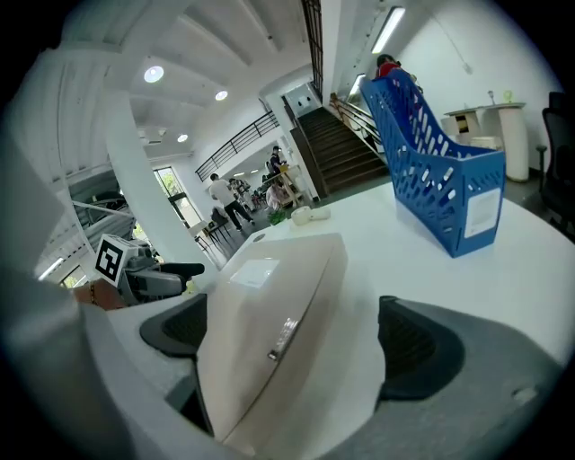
### Note to self: check how much farther the spot at pixel (220, 157) is from the camera than the spot at pixel (207, 274). [feet] Roughly is fine. Don't use digits.
eighteen feet

### Guess how far the spot at pixel (237, 145) is from the lens. [feet] Roughly is fine. Don't use digits.
twenty feet

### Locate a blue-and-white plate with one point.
no blue-and-white plate in view

### Point to the metal clasp.
(284, 338)

